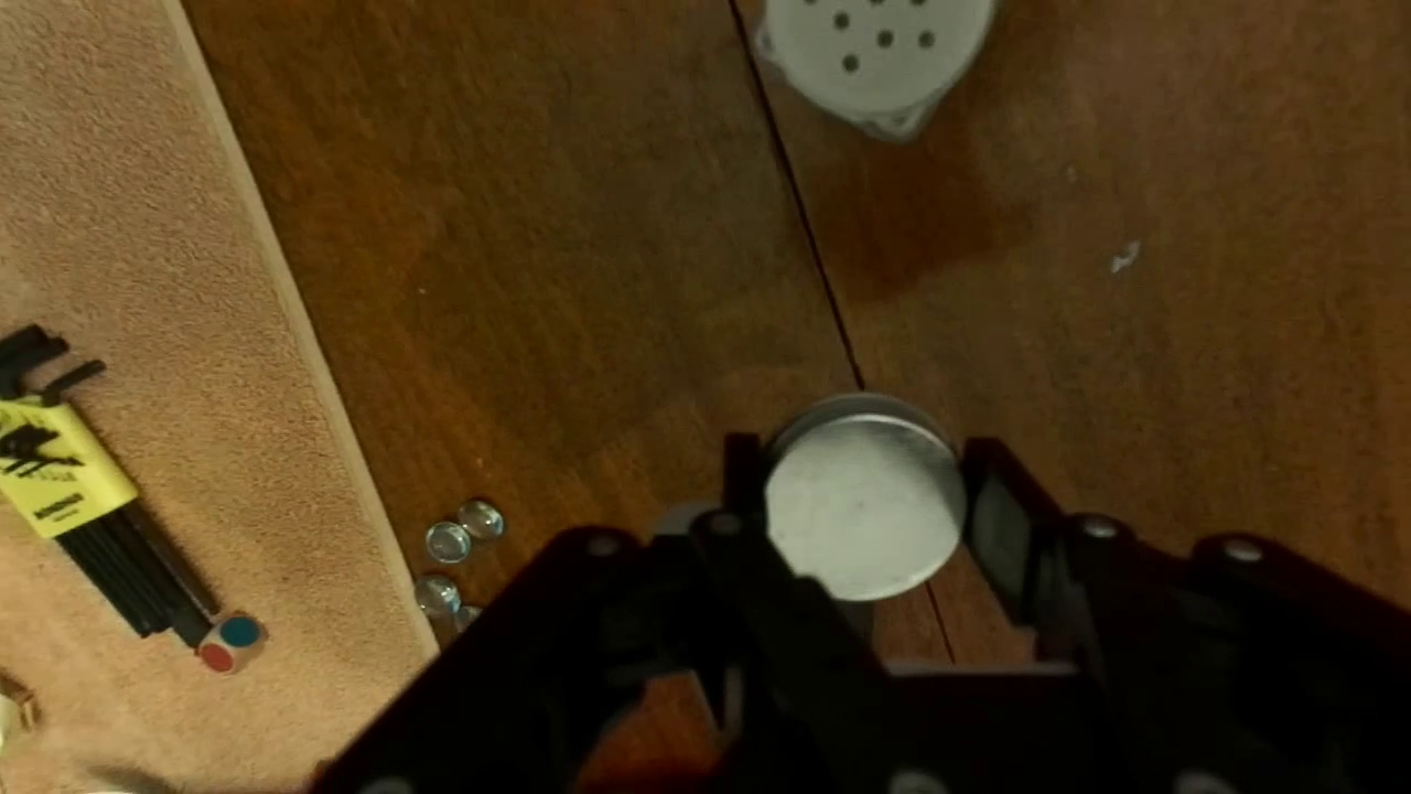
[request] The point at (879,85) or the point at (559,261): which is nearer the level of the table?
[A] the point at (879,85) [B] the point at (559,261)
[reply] [B]
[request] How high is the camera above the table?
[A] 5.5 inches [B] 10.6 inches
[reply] [B]
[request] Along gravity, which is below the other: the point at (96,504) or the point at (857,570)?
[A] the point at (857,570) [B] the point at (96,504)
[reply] [B]
